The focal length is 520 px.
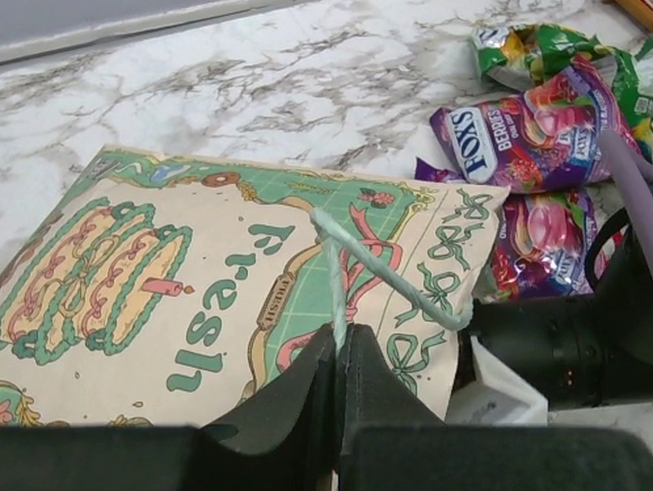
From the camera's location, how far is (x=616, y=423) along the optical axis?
0.351 metres

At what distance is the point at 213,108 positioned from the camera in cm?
52.2

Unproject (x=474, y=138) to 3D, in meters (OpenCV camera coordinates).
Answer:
(0.128, -0.093, 0.442)

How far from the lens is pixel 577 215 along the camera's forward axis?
411 mm

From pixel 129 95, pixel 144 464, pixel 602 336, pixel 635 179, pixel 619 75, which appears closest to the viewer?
pixel 144 464

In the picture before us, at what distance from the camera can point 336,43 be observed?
22.75 inches

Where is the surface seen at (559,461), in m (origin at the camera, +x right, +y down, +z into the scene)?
(0.014, 0.013, 0.030)

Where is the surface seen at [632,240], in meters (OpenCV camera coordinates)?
(0.110, -0.002, 0.176)

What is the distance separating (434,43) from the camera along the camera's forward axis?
580 millimetres

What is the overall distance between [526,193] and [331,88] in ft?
0.766

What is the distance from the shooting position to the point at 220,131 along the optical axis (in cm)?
50.4

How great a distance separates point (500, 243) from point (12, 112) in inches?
18.43

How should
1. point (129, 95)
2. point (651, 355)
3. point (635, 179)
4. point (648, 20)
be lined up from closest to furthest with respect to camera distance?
point (635, 179) < point (651, 355) < point (129, 95) < point (648, 20)

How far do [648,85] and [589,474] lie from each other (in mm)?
500

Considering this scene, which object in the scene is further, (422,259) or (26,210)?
(26,210)

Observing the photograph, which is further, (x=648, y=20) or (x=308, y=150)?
(x=648, y=20)

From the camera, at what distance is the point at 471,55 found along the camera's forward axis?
56.9cm

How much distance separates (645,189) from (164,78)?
491mm

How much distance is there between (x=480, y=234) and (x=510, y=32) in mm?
353

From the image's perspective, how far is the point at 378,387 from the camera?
9.3 cm

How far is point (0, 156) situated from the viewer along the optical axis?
0.487m

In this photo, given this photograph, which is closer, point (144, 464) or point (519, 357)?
point (144, 464)

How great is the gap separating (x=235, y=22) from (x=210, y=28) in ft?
0.093
